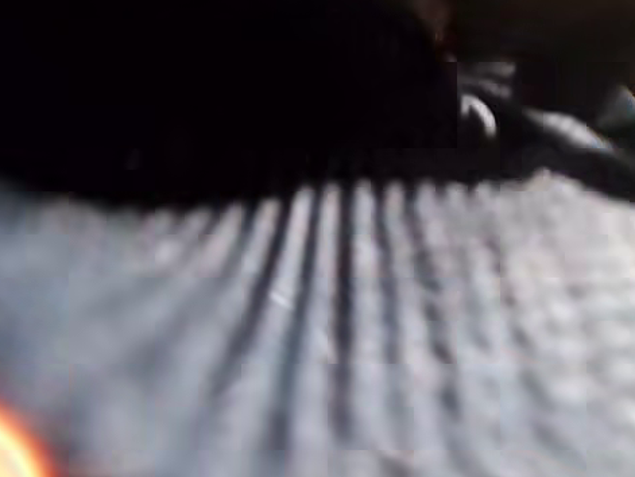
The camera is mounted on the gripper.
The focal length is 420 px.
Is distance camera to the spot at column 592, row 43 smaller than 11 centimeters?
No
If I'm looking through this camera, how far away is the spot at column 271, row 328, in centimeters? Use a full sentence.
The spot at column 271, row 328 is at a depth of 7.9 centimeters.
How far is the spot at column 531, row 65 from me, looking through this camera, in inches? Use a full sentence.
The range from the camera to the spot at column 531, row 65 is 6.1 inches.
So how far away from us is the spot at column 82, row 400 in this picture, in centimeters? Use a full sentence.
The spot at column 82, row 400 sits 8.6 centimeters from the camera.
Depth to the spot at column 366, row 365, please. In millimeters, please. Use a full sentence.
The z-distance from the camera to the spot at column 366, row 365 is 77 millimeters.
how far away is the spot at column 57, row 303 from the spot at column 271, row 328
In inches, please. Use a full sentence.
The distance separating the spot at column 271, row 328 and the spot at column 57, row 303 is roughly 2.1 inches.
